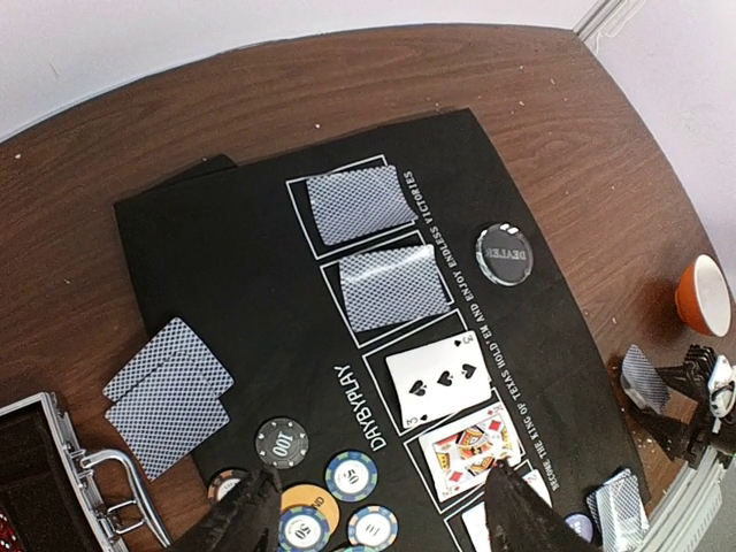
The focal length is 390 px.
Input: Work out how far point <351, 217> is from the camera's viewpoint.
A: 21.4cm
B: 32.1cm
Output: B: 32.1cm
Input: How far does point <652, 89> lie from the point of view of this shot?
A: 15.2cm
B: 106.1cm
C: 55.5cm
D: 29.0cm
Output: C: 55.5cm
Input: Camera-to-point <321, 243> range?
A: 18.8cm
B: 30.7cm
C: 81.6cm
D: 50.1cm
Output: B: 30.7cm
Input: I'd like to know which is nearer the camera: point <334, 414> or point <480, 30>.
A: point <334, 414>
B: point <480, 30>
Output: A: point <334, 414>
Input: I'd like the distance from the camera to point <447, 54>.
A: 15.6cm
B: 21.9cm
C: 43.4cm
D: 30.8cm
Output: C: 43.4cm
